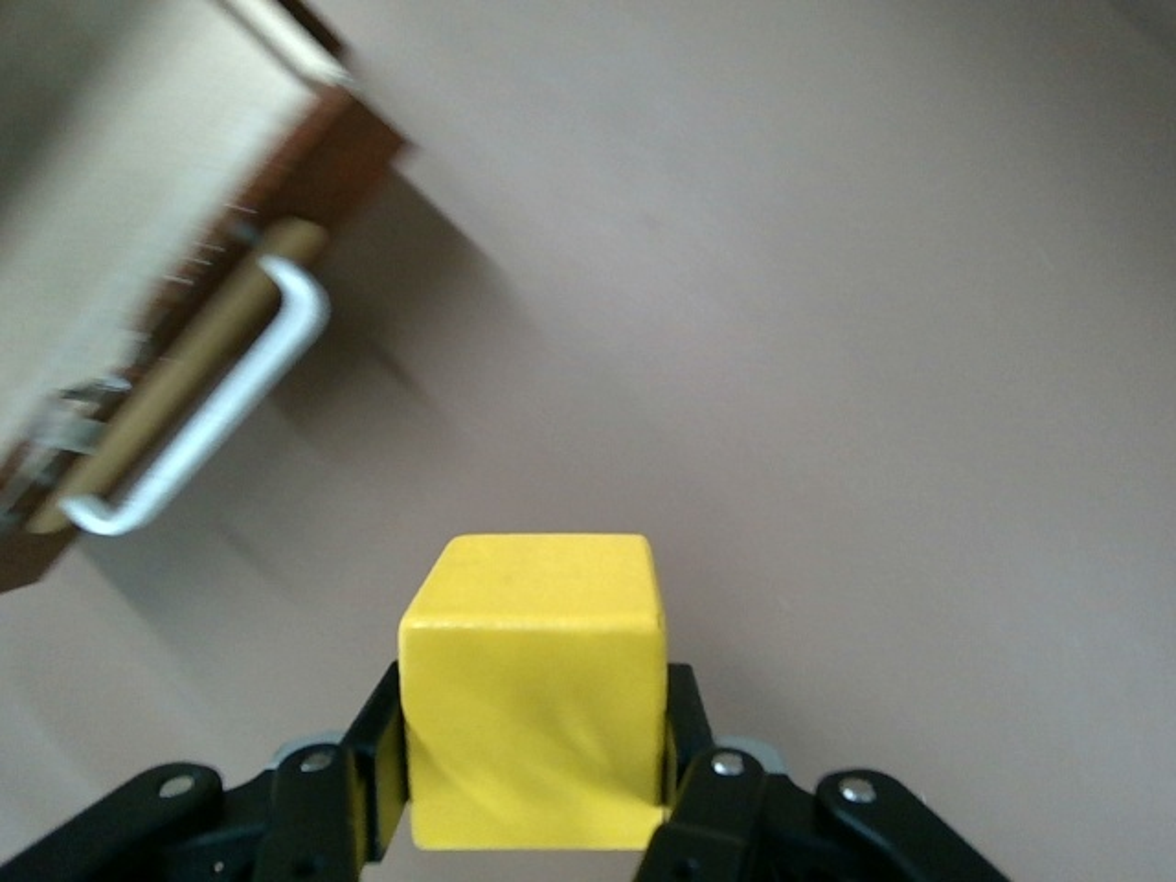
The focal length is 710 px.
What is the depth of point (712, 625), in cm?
44.9
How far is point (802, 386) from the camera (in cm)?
43.3
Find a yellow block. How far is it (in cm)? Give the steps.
Pixel: (533, 634)
Endpoints: (403, 691), (664, 691)
Size in the image = 664 - 403 = 261 px
True size ≈ 4.8 cm
Distance from the camera = focal length * true size / size in the image = 710 * 4.8 / 261 = 13.1 cm
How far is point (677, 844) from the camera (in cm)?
9.0
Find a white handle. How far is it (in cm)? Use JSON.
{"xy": [304, 311], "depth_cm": 33.4}
